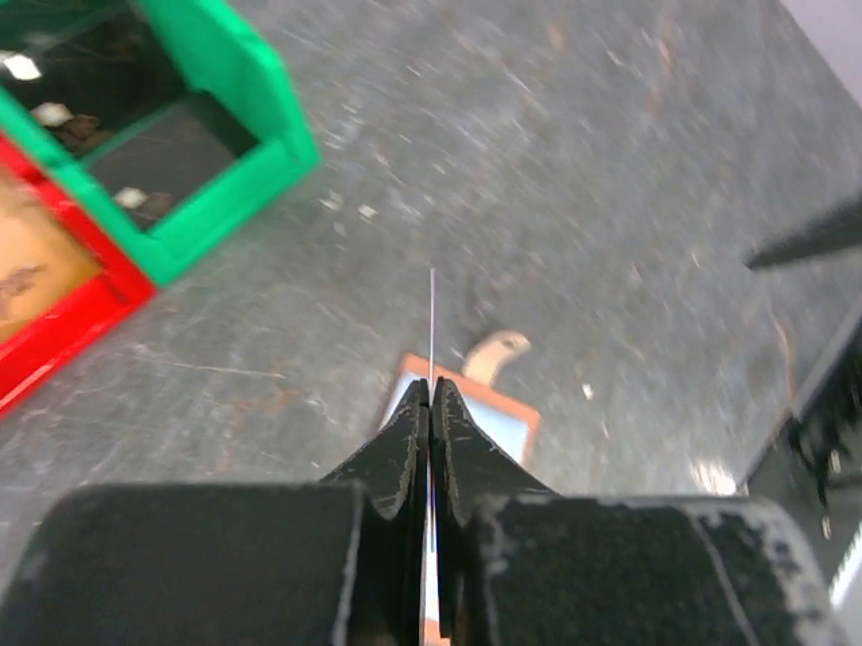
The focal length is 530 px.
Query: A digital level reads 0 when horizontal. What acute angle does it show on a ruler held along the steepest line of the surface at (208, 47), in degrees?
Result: 86 deg
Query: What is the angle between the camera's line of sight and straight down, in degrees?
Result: 20 deg
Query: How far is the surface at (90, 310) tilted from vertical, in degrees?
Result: 41 deg
